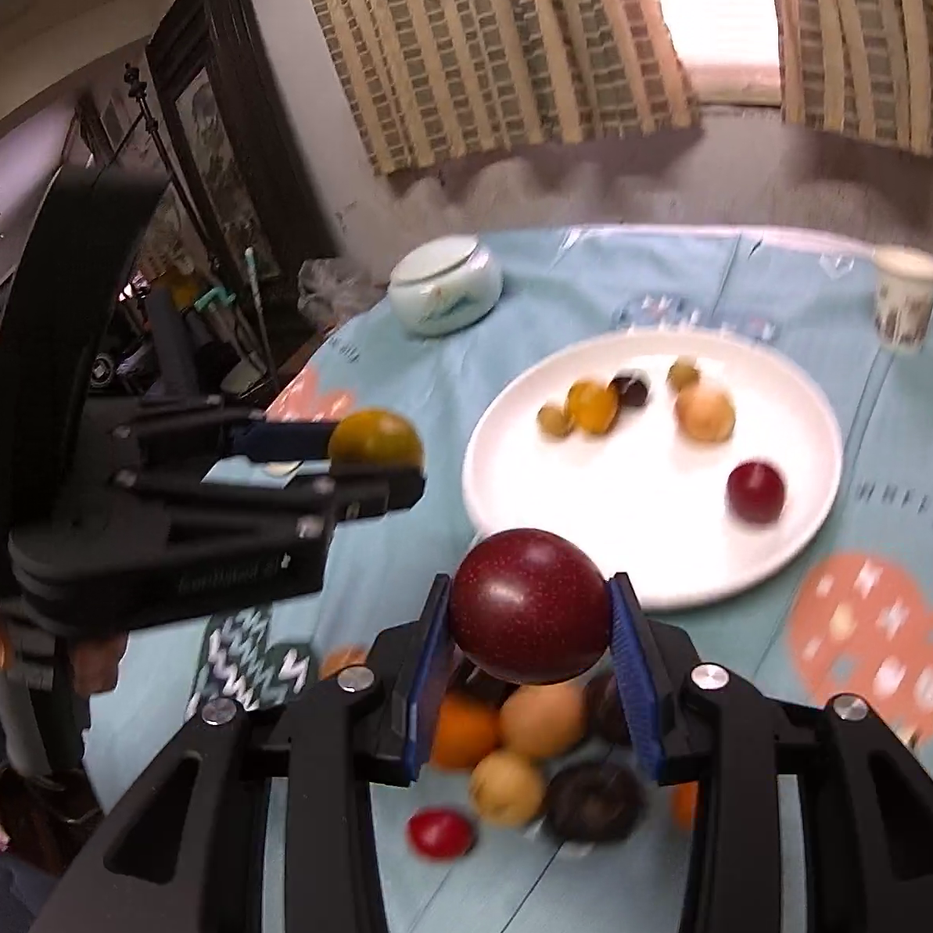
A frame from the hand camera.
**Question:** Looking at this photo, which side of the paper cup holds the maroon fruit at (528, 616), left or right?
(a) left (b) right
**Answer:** (a) left

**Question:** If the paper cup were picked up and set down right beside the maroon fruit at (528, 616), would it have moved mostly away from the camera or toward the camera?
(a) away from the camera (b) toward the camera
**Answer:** (b) toward the camera

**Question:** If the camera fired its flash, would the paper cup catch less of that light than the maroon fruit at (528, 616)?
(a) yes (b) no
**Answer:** (a) yes

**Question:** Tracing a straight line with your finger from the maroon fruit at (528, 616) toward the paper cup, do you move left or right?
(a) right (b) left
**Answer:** (a) right

